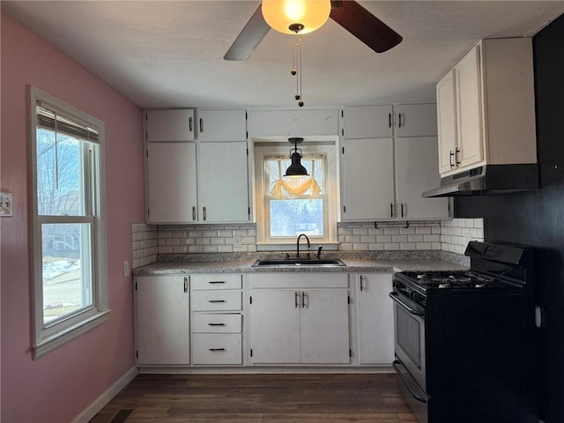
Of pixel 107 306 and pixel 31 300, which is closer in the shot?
pixel 31 300

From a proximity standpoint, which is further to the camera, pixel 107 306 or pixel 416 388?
pixel 107 306

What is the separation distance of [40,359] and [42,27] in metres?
1.78

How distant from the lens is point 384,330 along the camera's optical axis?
122 inches

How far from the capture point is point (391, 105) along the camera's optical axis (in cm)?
342

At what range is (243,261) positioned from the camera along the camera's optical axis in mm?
3684

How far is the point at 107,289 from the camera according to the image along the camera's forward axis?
2.74 metres

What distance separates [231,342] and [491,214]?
89.6 inches

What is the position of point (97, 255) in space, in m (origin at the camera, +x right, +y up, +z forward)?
(-1.33, -0.31, 2.66)

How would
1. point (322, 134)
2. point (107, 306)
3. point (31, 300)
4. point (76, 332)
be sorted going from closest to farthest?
1. point (31, 300)
2. point (76, 332)
3. point (107, 306)
4. point (322, 134)

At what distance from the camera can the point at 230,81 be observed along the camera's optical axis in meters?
2.80

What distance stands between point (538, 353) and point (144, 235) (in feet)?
10.3

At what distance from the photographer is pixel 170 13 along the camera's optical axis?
187cm

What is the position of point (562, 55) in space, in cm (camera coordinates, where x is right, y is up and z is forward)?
(148, 82, 194)

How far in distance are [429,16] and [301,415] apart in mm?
2561

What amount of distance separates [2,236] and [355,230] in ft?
9.33

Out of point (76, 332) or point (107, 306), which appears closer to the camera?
point (76, 332)

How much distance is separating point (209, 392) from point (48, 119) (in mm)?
2214

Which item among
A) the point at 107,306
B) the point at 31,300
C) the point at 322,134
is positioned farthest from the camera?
the point at 322,134

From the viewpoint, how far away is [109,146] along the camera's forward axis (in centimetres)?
285

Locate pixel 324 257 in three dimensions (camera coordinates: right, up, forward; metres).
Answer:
(0.42, -0.46, 3.66)

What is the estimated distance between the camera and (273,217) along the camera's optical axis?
384cm

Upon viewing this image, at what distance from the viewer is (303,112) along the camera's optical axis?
347 cm
